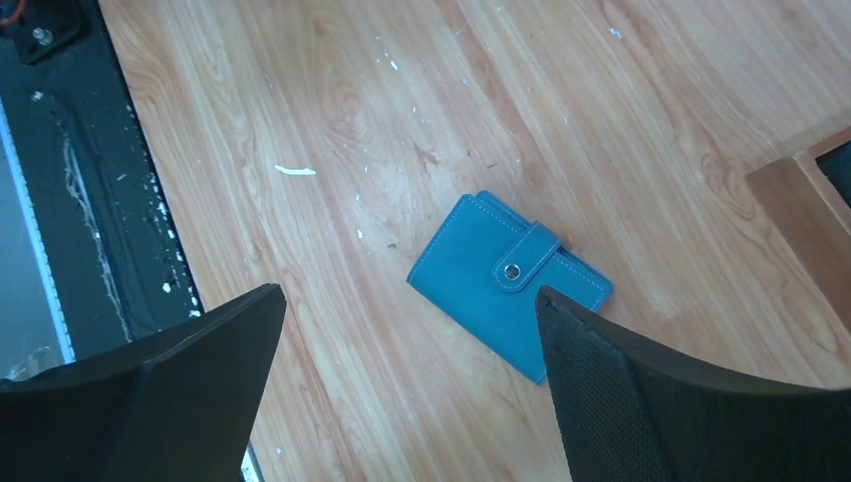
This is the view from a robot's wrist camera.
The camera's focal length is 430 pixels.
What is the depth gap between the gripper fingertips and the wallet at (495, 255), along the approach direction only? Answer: Approximately 3.2 inches.
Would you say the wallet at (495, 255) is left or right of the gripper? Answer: Right.
